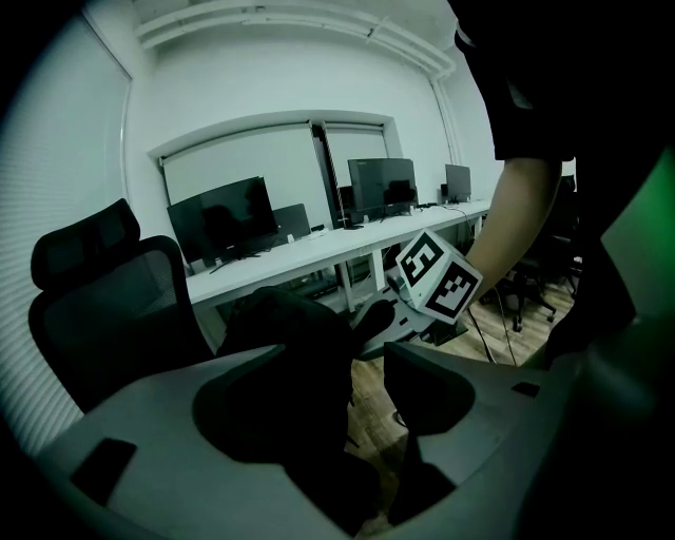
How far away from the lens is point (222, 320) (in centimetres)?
145.6

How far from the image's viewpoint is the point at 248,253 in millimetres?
1071

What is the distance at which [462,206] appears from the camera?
1.48 metres

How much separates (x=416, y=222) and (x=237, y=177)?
142.4cm

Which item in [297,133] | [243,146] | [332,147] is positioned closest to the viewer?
[243,146]

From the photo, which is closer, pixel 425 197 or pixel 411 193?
pixel 411 193

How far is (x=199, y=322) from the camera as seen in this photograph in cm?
101.6

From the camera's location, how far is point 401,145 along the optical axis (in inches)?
57.72

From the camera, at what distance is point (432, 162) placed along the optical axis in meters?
1.71

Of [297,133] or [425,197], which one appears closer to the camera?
[297,133]

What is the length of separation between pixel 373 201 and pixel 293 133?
997 millimetres

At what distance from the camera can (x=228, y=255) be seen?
3.322 ft

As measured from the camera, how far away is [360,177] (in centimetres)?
107.6

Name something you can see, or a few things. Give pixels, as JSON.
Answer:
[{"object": "bag", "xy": [278, 331]}]

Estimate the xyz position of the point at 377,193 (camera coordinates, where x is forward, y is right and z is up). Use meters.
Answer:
(1.172, 0.311, 0.576)

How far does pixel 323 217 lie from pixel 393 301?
1.40 m

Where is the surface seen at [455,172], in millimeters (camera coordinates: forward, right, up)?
(1540, 1456, 1168)

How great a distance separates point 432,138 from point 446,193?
84.7cm
